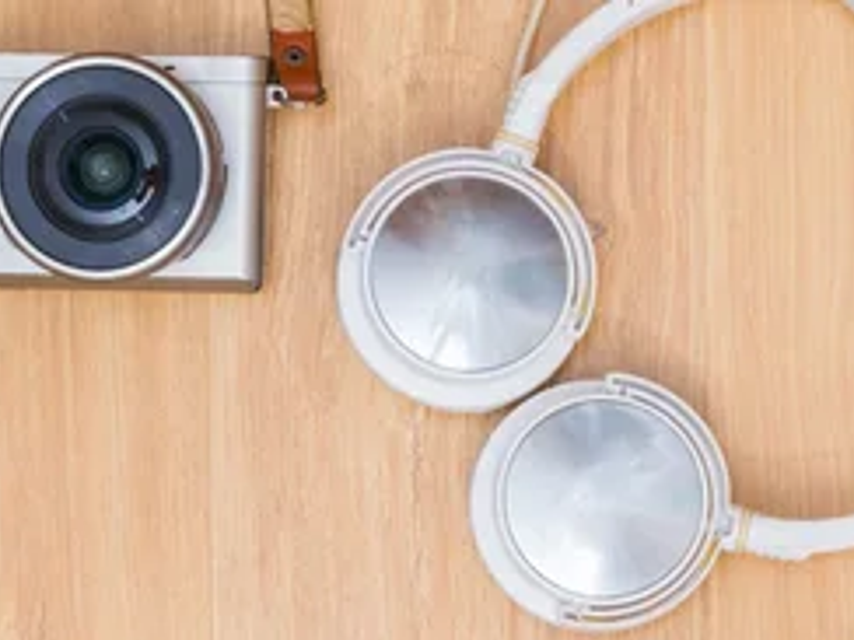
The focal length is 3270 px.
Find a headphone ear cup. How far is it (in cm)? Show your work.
Pixel: (600, 505)
Endpoints: (484, 557), (719, 449)
Size in the image = √((719 − 484)² + (557 − 449)²) = 259 px
Physical size ≈ 7.3 cm
Depth = focal length × physical size ÷ size in the image = 3270 × 7.3 ÷ 259 = 92.2 cm
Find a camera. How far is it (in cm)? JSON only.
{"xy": [57, 169], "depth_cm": 93.3}
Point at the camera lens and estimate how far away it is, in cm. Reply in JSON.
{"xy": [106, 169], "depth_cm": 93.3}
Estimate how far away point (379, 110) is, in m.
0.958
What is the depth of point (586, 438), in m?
0.929
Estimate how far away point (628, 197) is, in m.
0.956
